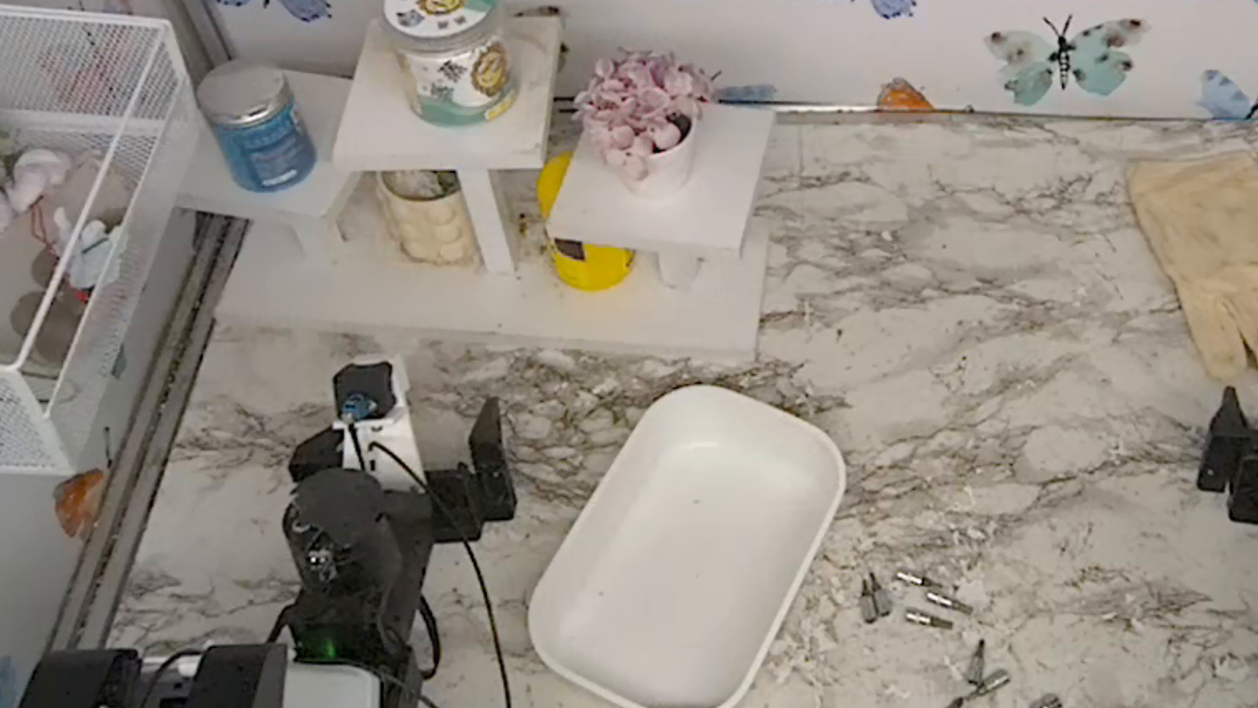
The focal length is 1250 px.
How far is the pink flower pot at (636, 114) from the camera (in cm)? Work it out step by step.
Physical size ≈ 9.5 cm
Endpoints: (574, 95), (699, 134)
Size in the image = √((699 − 574)² + (134 − 95)²) = 131 px
Distance = focal length × physical size / size in the image = 1250 × 9.5 / 131 = 90.6 cm
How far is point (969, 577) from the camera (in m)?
0.938
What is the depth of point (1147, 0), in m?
1.162
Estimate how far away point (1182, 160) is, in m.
1.205
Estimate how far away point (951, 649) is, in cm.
90.5
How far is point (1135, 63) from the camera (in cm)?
121.2
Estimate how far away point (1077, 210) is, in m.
1.163
